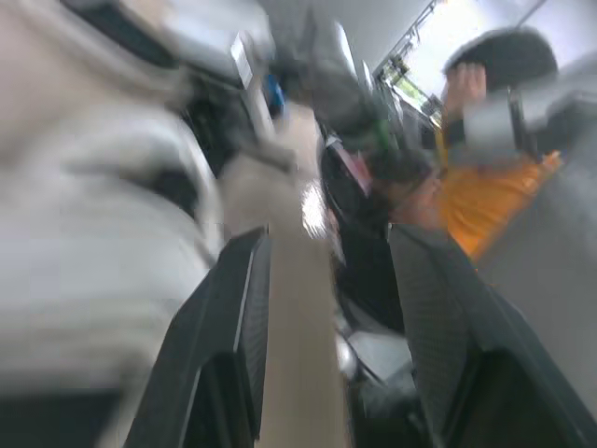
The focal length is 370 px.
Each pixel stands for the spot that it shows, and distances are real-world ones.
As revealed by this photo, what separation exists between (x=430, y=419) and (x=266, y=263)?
1.87 inches

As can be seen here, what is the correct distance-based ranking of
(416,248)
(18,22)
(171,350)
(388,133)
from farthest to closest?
(388,133) → (18,22) → (416,248) → (171,350)

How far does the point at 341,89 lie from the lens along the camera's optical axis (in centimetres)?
31.5

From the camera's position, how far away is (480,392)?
60mm

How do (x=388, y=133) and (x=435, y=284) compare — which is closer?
(x=435, y=284)

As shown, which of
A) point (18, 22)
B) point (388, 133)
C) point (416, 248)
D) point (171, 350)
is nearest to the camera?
point (171, 350)

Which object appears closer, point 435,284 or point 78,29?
point 435,284

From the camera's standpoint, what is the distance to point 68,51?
0.275m

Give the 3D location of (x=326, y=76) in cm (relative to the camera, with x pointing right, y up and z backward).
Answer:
(2.2, 12.1, -30.2)

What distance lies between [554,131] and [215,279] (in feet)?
1.025

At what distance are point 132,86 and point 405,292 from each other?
27.7 centimetres

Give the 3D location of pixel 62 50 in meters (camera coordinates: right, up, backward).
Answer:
(-0.178, 0.128, -0.272)

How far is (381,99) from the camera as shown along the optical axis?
13.75 inches

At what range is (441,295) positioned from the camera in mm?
67

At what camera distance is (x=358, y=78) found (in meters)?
0.319

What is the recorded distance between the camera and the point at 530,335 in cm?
6.1

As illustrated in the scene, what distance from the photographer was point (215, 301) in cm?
6.6

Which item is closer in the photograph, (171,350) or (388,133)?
(171,350)

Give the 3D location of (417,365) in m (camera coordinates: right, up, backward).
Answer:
(0.026, -0.032, -0.081)

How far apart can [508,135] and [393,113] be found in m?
0.109

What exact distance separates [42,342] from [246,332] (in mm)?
107

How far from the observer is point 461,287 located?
0.066 m
